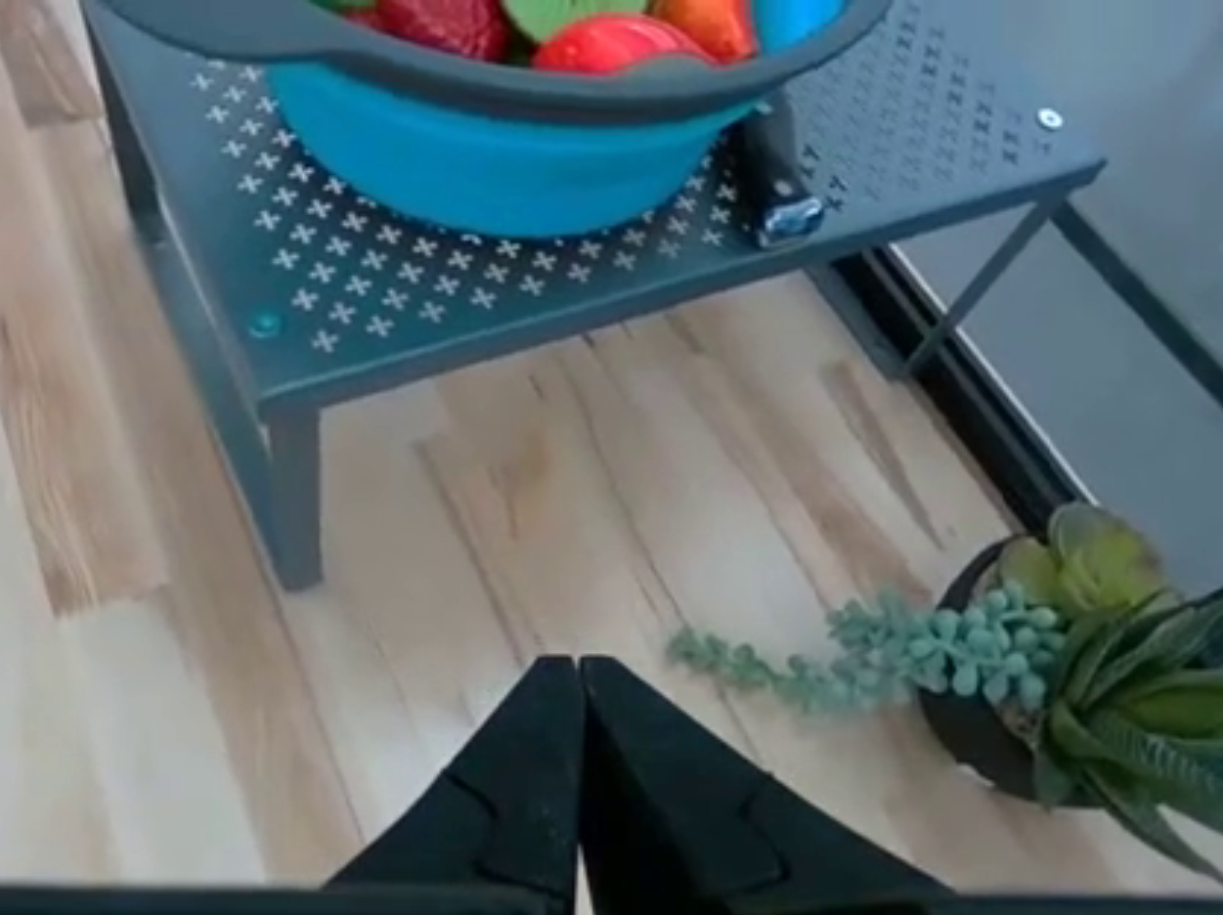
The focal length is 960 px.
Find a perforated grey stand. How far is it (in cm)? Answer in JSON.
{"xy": [332, 303], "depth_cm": 27.0}
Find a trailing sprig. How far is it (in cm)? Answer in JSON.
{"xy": [978, 649], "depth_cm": 31.6}
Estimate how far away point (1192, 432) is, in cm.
167.6
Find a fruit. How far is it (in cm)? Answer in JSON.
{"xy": [608, 42], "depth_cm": 23.9}
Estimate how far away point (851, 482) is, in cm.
43.4
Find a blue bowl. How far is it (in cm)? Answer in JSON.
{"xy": [482, 174], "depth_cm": 24.1}
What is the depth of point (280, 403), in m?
0.257
